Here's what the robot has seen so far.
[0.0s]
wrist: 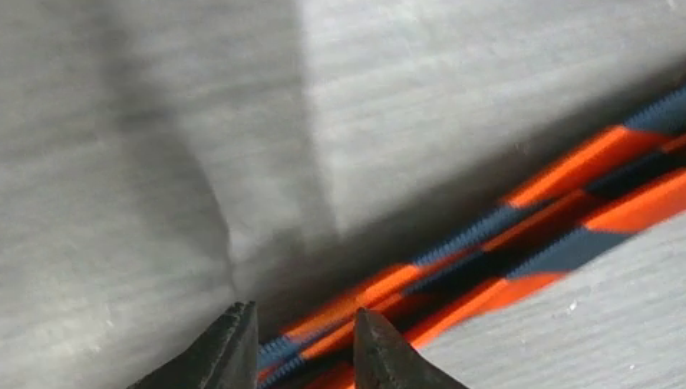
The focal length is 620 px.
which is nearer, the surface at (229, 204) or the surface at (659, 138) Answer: the surface at (229, 204)
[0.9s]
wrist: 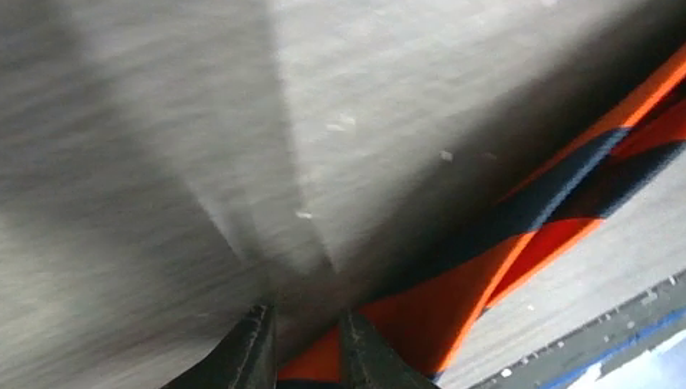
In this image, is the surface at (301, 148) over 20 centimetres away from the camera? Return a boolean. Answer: false
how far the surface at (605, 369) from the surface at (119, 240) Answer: ~35.7 centimetres
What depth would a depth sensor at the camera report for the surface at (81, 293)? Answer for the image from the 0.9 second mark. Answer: ~11.1 centimetres
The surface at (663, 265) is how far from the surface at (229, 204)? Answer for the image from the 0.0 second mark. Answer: ~16.4 centimetres
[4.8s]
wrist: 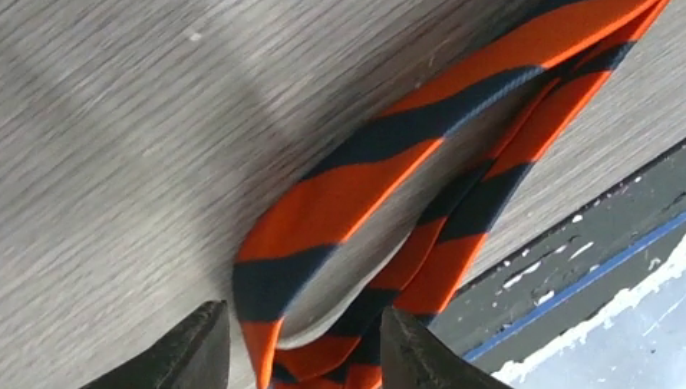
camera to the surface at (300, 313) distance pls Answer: ~23.1 centimetres
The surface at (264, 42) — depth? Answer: ~15.0 centimetres
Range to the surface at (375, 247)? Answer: ~22.6 centimetres
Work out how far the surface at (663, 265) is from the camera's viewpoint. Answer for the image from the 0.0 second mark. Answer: ~22.4 centimetres
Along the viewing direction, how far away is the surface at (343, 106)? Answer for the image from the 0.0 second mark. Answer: ~13.6 centimetres
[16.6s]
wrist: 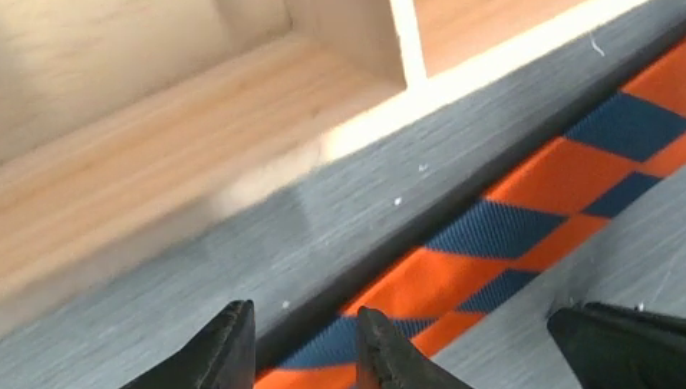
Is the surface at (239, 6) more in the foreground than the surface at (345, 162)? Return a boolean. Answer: true
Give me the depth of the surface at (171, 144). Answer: ~11.1 centimetres
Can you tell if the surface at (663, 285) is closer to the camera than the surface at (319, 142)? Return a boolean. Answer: false
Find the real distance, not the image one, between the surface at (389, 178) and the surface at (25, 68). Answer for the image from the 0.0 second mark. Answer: ~8.4 centimetres
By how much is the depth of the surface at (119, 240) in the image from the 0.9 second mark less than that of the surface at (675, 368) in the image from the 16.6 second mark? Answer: 9.3 centimetres
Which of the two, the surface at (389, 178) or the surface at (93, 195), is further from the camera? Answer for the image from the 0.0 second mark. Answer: the surface at (389, 178)
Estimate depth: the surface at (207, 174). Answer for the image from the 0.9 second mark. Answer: ~10.6 centimetres
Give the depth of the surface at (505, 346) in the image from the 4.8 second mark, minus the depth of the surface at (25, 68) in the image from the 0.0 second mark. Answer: 22.6 centimetres
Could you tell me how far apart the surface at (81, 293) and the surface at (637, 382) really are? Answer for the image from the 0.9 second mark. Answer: ~47.7 centimetres
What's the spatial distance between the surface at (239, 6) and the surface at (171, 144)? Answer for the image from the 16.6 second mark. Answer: ~3.8 centimetres
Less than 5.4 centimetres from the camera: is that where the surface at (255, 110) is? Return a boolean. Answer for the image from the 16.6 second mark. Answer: false
